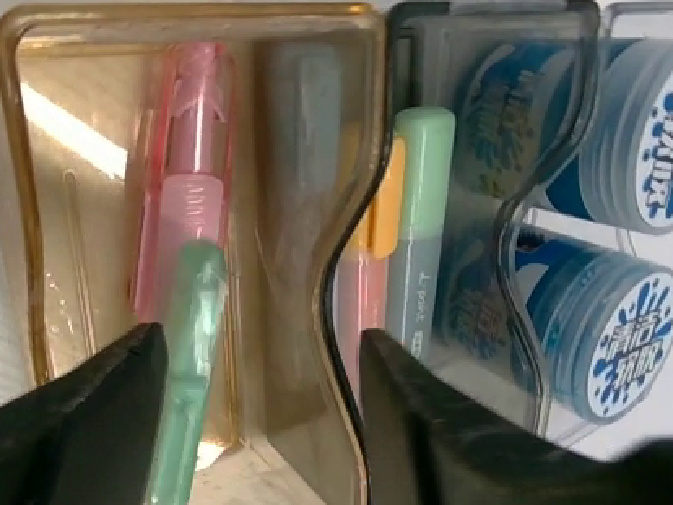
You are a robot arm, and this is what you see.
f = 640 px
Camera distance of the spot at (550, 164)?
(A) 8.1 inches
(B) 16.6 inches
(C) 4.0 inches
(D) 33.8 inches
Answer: (A)
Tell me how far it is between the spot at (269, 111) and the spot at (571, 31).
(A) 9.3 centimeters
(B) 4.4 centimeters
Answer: (A)
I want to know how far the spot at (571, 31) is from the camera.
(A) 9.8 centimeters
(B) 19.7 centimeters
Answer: (B)
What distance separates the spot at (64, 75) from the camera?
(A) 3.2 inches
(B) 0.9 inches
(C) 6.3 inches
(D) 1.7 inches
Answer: (C)
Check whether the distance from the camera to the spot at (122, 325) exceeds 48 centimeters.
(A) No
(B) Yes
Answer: (A)
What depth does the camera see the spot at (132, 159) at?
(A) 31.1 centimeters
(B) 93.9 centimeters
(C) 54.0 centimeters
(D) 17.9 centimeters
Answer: (D)
